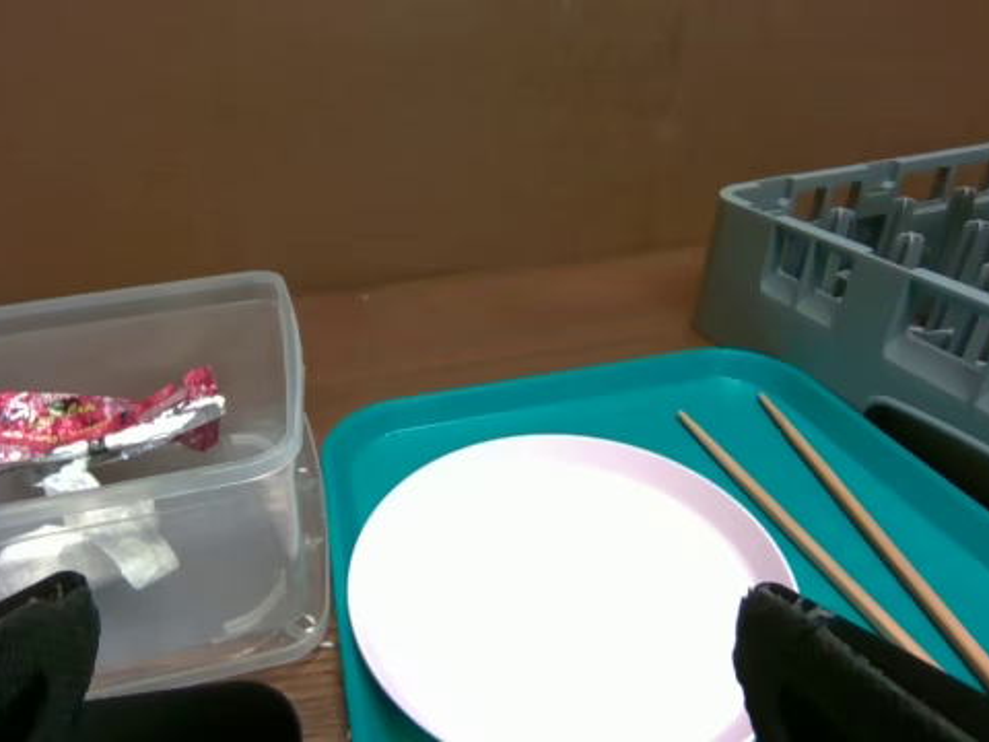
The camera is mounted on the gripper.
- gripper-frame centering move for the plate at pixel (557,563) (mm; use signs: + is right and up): 64, -144
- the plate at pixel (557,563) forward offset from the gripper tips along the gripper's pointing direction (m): 0.170
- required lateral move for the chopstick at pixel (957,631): right
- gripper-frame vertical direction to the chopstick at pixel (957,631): down
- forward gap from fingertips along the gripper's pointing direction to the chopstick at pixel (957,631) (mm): 122
